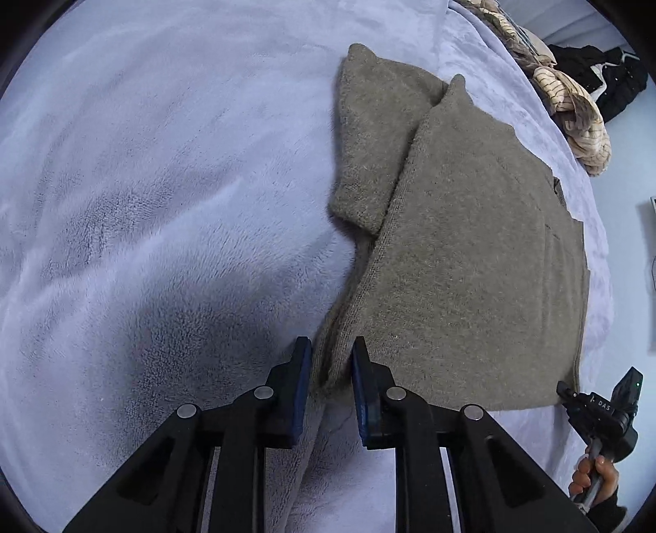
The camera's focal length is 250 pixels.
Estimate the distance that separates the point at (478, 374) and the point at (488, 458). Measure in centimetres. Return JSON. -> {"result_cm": 11.0}
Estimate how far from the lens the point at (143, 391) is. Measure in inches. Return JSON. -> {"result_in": 3.1}
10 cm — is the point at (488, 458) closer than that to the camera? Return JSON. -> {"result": true}
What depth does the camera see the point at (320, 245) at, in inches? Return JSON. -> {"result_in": 4.4}
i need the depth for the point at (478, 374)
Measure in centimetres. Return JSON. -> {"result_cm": 13.7}
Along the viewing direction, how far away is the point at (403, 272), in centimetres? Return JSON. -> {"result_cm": 12.2}
